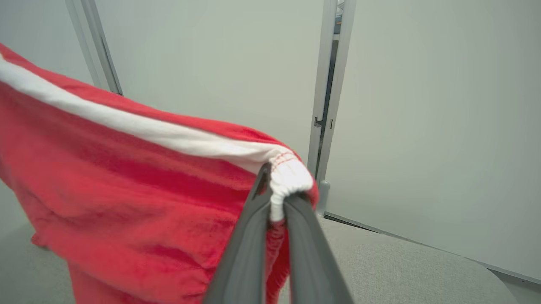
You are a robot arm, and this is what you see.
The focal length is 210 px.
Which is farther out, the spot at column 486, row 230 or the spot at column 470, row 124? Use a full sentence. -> Of the spot at column 486, row 230 and the spot at column 470, row 124, the one with the larger depth is the spot at column 486, row 230.
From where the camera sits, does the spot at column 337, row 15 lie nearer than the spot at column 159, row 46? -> Yes
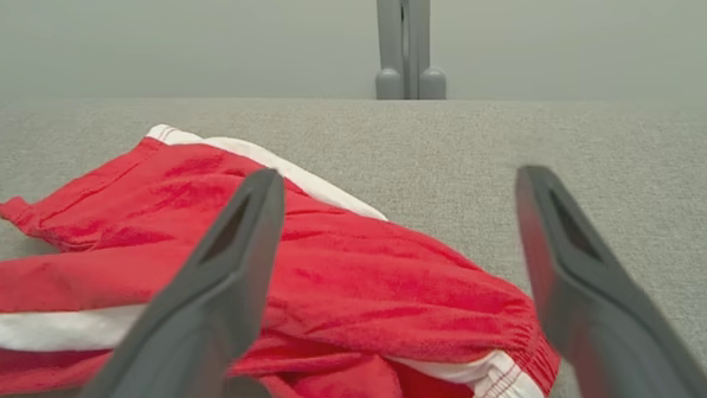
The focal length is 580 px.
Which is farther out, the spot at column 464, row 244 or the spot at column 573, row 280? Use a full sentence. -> Of the spot at column 464, row 244 and the spot at column 573, row 280, the one with the larger depth is the spot at column 464, row 244.
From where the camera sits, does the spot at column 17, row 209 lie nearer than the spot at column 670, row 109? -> Yes
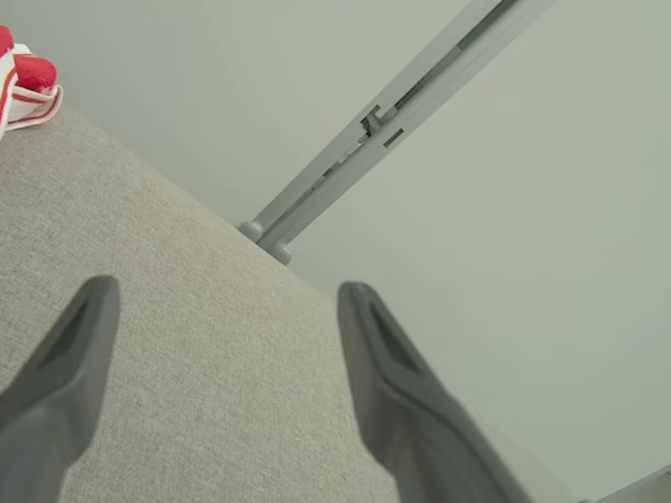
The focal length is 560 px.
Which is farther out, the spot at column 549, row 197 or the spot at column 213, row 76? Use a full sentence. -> Of the spot at column 549, row 197 and the spot at column 213, row 76, the one with the larger depth is the spot at column 549, row 197.
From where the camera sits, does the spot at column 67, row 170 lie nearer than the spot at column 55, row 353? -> No
